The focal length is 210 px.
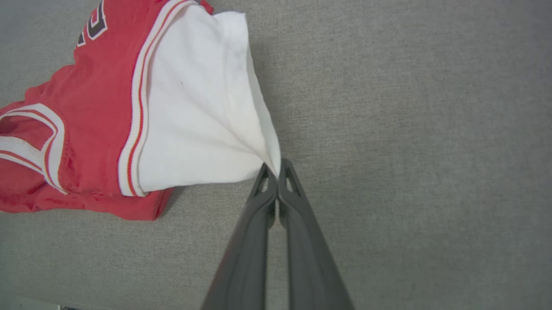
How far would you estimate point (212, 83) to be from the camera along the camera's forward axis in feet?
0.412

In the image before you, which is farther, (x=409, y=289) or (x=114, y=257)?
(x=114, y=257)

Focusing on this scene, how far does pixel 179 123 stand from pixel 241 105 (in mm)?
56

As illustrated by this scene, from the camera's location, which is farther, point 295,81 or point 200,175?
point 295,81

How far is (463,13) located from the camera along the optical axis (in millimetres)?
165

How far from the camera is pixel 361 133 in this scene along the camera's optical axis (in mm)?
159

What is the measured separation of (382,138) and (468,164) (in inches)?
2.41

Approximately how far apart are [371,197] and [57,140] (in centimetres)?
26.4

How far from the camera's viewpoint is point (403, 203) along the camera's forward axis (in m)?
0.149

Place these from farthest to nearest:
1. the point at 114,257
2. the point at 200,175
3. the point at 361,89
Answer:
the point at 114,257
the point at 361,89
the point at 200,175

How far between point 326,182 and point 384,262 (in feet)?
0.226

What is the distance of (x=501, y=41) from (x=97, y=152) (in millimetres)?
334

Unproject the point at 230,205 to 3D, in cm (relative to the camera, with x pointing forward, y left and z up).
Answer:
(16.8, 3.6, -4.2)

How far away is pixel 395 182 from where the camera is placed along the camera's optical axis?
15.1 cm

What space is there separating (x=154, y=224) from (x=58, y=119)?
0.129 metres

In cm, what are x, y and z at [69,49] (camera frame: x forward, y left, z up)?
(22.7, 23.5, 11.8)

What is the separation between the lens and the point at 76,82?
18.4 centimetres

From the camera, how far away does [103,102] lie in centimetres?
16.9

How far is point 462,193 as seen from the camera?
0.471 feet

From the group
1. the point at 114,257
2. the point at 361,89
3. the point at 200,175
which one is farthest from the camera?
the point at 114,257

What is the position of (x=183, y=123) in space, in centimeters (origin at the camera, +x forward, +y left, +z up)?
(14.3, 6.3, 2.0)

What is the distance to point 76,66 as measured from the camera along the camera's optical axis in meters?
0.187

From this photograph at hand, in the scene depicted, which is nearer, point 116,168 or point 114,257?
point 116,168
